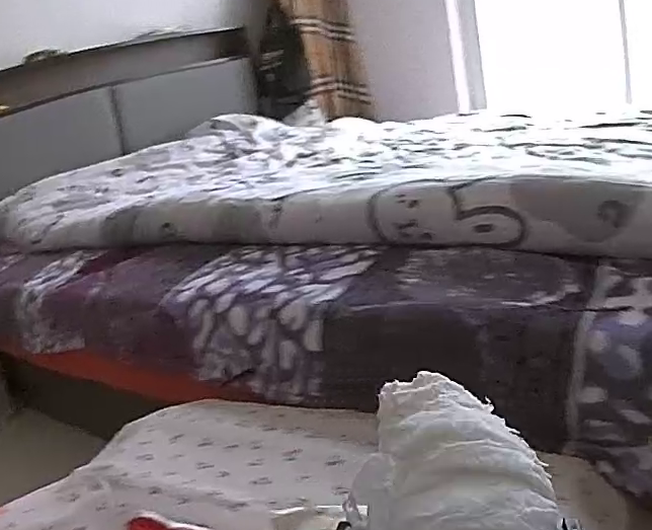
(1) Which has the larger distance to the camera, pixel (578, 1) or pixel (508, 513)?
Solution: Pixel (578, 1), I'd say.
(2) Along the viewing direction, how far away is pixel (566, 17)?
Solution: It's roughly 2.40 metres from the lens.
(3) delta depth pixel (629, 12) vs pixel (470, 522)?
Solution: Close to 2.12 metres.
(4) What is the direct line distance between pixel (508, 513) and pixel (629, 12)?
Solution: I'd say 2.66 metres.
(5) For this image, determine the depth of pixel (447, 80).
Solution: About 2.76 metres.
(6) Is pixel (398, 163) nearer than 0.66 metres to the camera or not?
Solution: No
